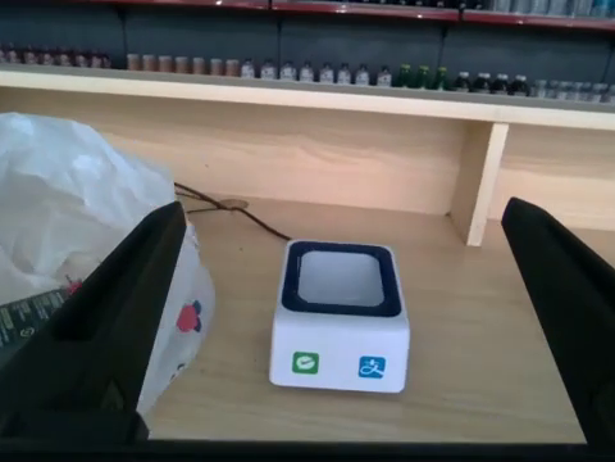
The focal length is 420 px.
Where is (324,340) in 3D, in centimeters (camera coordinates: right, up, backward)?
(1.1, -6.8, -26.0)

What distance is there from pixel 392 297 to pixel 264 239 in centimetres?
24.4

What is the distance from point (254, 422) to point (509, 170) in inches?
17.93

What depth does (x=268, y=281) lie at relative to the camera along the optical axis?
40.8cm

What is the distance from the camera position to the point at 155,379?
9.08 inches

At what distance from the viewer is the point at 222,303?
375 mm

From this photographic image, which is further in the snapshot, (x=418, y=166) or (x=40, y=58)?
(x=40, y=58)

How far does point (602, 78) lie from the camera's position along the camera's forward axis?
5.522ft

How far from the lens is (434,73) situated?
1.74 meters

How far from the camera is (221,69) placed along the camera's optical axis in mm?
1699

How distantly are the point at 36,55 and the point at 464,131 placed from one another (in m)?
1.73

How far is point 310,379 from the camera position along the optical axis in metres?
0.27

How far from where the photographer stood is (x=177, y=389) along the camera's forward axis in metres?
0.28

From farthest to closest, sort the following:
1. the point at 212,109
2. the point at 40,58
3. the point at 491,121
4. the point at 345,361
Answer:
1. the point at 40,58
2. the point at 212,109
3. the point at 491,121
4. the point at 345,361

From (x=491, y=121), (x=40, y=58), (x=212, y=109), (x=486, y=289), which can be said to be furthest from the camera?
(x=40, y=58)

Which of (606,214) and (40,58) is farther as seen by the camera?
(40,58)

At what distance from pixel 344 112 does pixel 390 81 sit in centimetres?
130.0

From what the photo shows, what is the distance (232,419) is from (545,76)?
1.92 meters

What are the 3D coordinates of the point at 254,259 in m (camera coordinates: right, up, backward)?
(-0.057, -0.031, -0.450)

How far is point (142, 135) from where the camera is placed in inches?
24.07

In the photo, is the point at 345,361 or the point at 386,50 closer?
the point at 345,361

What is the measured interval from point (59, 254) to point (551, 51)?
1925mm

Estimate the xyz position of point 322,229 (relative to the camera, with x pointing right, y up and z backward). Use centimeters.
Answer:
(1.9, 0.2, -52.9)
